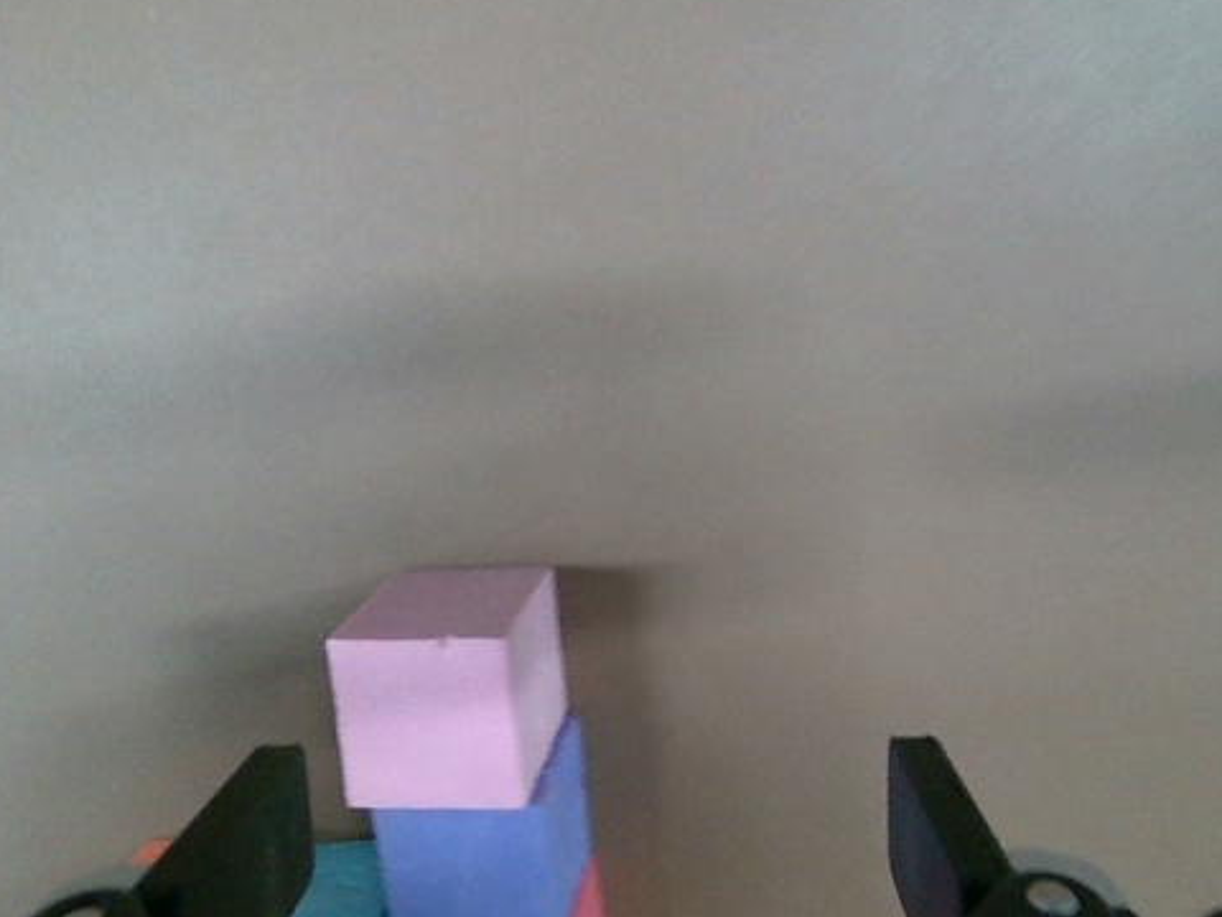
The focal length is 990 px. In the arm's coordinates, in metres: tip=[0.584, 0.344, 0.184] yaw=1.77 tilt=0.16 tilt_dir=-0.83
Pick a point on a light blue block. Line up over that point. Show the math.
Light blue block: pixel (477, 880)
Spot straight below the gripper: (707, 455)
Offset right in the image ≈ -0.071 m
Offset up in the image ≈ -0.130 m
Image right, in the arm's axes = (cos(yaw), sin(yaw)) = (cos(1.77), sin(1.77)) = (-0.198, 0.980)
Image up, in the arm's axes = (-sin(yaw), cos(yaw)) = (-0.980, -0.198)
Move = offset right × image right + offset up × image up = -0.071 × (-0.198, 0.980) + (-0.130) × (-0.980, -0.198) = (0.141, -0.044) m
Goal = tip + move = (0.584, 0.344) + (0.141, -0.044) = (0.725, 0.300) m
Distance to move = √(0.141² + (-0.044)²) = 0.148 m
Lined up already (within 0.02 m)? 0.148 ≥ 0.02, so no
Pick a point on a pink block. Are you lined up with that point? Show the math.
Pink block: pixel (444, 663)
Spot straight below the gripper: (707, 455)
Offset right in the image ≈ -0.077 m
Offset up in the image ≈ -0.052 m
Image right, in the arm's axes = (cos(yaw), sin(yaw)) = (cos(1.77), sin(1.77)) = (-0.198, 0.980)
Image up, in the arm's axes = (-sin(yaw), cos(yaw)) = (-0.980, -0.198)
Move = offset right × image right + offset up × image up = -0.077 × (-0.198, 0.980) + (-0.052) × (-0.980, -0.198) = (0.066, -0.065) m
Goal = tip + move = (0.584, 0.344) + (0.066, -0.065) = (0.650, 0.279) m
Distance to move = √(0.066² + (-0.065)²) = 0.093 m
Lined up (within 0.02 m)? 0.093 ≥ 0.02, so no
